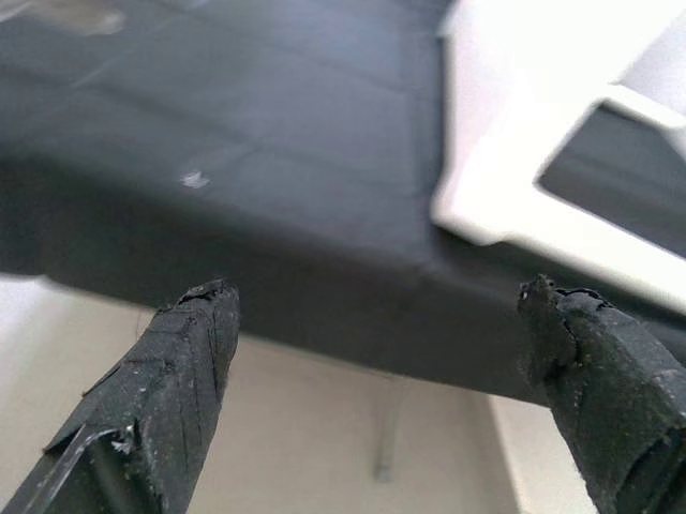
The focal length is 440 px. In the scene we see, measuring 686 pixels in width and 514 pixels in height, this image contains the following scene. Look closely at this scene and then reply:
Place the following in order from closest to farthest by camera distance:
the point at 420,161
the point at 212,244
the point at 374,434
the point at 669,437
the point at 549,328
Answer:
the point at 669,437 → the point at 549,328 → the point at 212,244 → the point at 420,161 → the point at 374,434

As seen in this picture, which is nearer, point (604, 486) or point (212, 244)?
point (604, 486)

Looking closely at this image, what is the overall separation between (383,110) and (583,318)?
0.303m

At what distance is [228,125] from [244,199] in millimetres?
70

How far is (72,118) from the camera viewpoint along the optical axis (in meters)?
0.232

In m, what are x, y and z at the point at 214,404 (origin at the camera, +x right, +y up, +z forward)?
(-0.026, -0.030, 0.086)

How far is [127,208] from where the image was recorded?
0.216 m

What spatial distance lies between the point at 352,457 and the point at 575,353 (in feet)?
2.625

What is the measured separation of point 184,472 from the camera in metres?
0.073

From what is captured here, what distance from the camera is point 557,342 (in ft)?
0.278

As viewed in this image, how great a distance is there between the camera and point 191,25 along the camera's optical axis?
0.364 meters

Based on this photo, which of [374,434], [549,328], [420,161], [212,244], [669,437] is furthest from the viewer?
[374,434]

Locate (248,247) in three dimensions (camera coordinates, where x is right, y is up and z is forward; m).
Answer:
(-0.049, 0.003, 0.220)

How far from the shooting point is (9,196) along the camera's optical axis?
0.718ft

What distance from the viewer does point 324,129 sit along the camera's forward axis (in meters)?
0.303

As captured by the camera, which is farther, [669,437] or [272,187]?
[272,187]

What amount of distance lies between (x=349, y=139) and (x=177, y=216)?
13.7 centimetres

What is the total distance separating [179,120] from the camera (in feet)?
0.850

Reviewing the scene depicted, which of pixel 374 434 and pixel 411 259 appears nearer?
pixel 411 259

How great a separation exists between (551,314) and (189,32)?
369 mm

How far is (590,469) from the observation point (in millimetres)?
76

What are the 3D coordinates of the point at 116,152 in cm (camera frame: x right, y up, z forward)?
(-11.9, 5.2, 22.5)

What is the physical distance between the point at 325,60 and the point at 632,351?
1.254 feet
